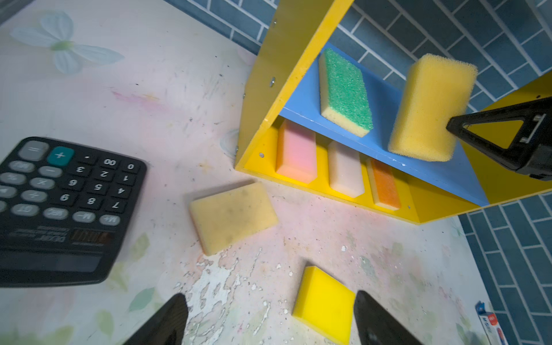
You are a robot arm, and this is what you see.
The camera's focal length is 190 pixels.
Moving the orange sponge near 385,188 toward the pink sponge near 295,151: is that a move to the left or to the right in this view? Answer: left
Is the tan sponge near 232,221 too wide for a 4 cm grip? Reply YES or NO. Answer: YES.
For moving the pink sponge near 295,151 to the black calculator near 59,208, state the direction in the image: up or down. Answer: down
If the whitish sponge near 346,170 were picked up and set down at the tan sponge near 232,221, which way would it have moved across the image: left or right? Answer: left
quick one: does the tan sponge near 232,221 move right or left to get to the black calculator near 59,208? Answer: left
If the robot picked up the pink sponge near 295,151 and set it down at the black calculator near 59,208, would the object move farther from the camera or closer to the camera? Answer: closer
